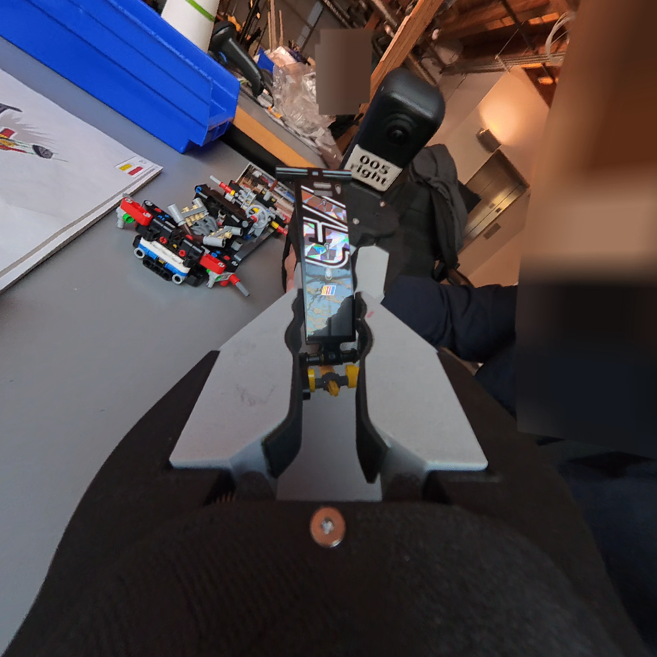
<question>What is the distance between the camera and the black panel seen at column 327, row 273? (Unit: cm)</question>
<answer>13.6</answer>
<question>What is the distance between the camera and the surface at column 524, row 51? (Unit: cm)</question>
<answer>396.4</answer>
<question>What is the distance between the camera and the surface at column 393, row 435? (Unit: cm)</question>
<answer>6.9</answer>
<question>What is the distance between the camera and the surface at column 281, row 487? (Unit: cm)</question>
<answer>17.7</answer>
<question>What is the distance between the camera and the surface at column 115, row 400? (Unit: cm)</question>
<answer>15.3</answer>
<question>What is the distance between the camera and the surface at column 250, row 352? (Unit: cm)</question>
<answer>9.4</answer>
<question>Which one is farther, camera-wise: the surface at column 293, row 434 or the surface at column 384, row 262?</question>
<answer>surface at column 384, row 262</answer>
